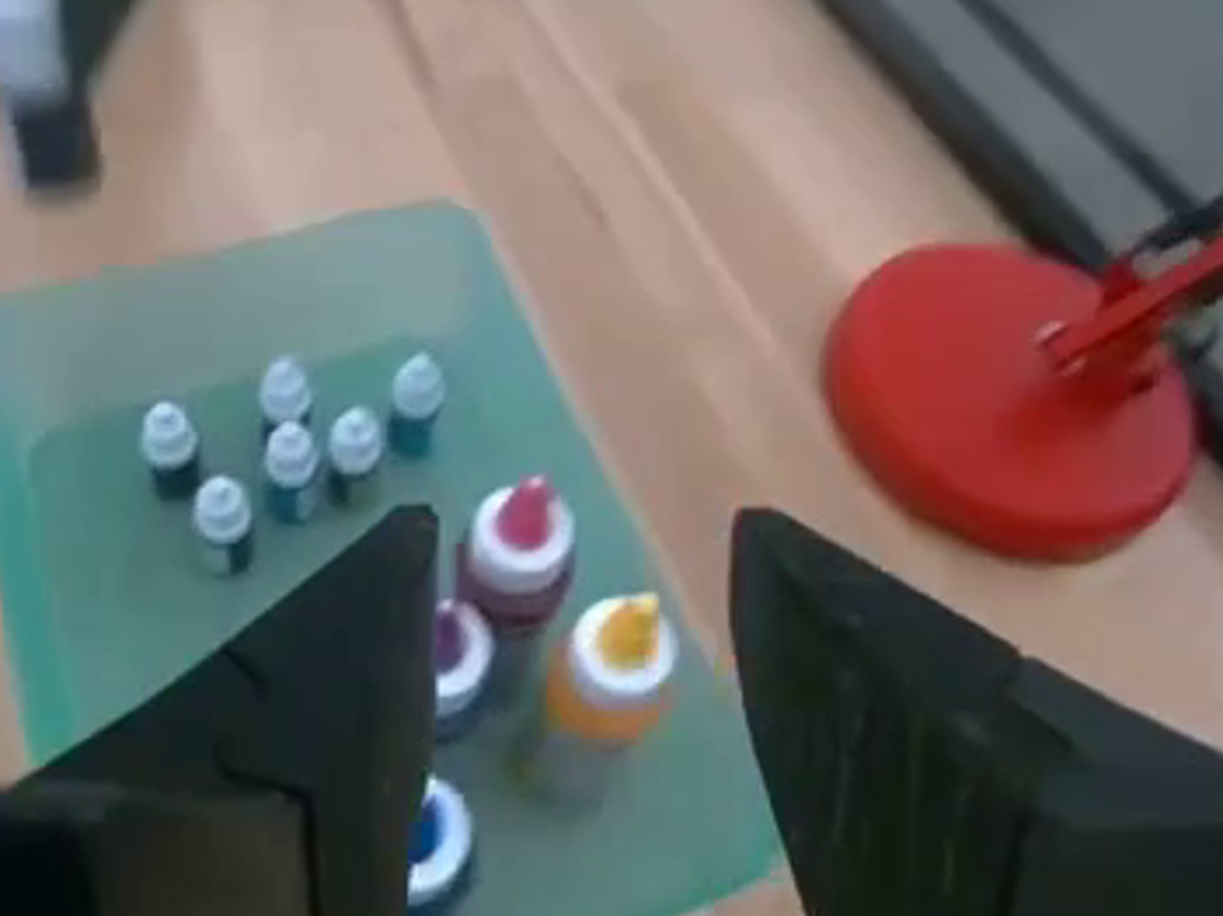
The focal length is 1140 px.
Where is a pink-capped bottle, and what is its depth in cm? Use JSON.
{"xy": [517, 545], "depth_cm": 30.9}
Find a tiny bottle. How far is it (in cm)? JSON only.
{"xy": [168, 437], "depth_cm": 38.7}
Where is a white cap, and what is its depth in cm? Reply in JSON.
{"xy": [224, 510], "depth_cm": 37.2}
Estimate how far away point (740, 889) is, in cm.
35.5
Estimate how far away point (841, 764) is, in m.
0.085
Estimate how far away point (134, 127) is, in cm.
52.3
